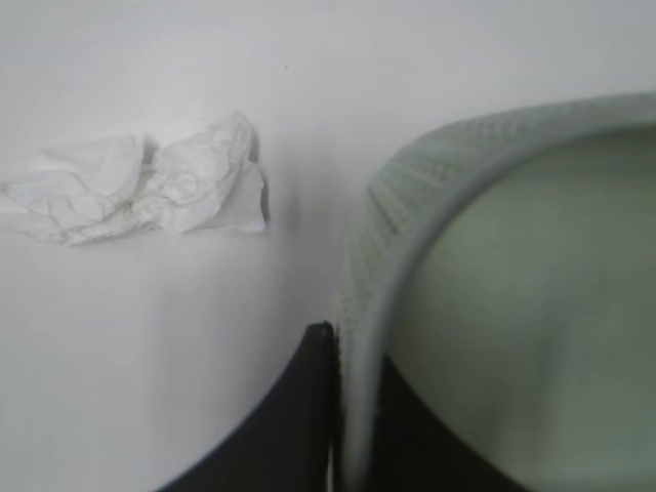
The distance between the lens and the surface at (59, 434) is 8 inches.
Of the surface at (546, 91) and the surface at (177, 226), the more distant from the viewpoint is the surface at (546, 91).
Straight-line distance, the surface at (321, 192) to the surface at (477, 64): 3 inches.
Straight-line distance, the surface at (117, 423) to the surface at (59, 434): 1 inch.
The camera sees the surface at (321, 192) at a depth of 9 inches.
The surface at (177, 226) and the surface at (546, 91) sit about 7 inches from each other.
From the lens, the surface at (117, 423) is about 9 inches away.
